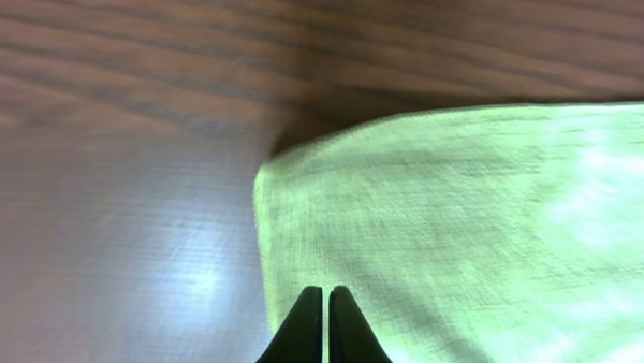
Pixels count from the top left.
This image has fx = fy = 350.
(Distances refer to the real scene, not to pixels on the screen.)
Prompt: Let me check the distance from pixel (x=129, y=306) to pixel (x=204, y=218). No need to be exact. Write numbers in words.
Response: Six centimetres.

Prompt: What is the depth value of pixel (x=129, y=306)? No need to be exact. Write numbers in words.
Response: Nineteen centimetres.

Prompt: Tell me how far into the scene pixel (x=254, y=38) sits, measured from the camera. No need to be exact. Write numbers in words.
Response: Seventeen centimetres.

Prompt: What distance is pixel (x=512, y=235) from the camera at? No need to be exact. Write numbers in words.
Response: Twenty centimetres.

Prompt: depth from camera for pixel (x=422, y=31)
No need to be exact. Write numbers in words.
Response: Seventeen centimetres.

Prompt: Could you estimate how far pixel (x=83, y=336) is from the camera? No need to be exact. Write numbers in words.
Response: Nineteen centimetres.

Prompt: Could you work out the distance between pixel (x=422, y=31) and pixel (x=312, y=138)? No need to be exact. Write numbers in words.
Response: Eight centimetres.

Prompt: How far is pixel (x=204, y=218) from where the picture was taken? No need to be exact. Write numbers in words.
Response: Eighteen centimetres.

